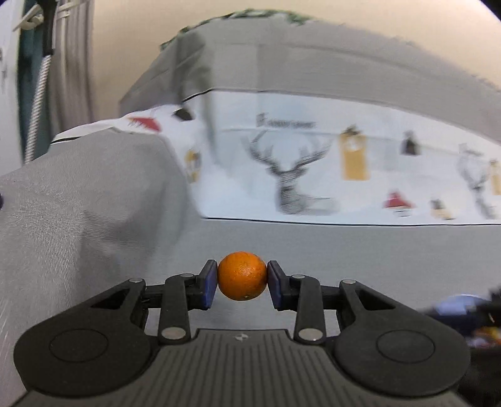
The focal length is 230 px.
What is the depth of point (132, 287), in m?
0.086
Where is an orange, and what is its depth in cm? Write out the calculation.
Pixel: (242, 279)
Edges: (240, 251), (243, 300)
Size in pixels = √((243 − 240)² + (300 − 251)²) = 49 px
Physical size ≈ 3.2 cm
Distance = focal length × physical size ÷ size in pixels = 230 × 3.2 ÷ 49 = 15.0 cm
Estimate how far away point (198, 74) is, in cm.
47.3
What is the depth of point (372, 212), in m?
0.428
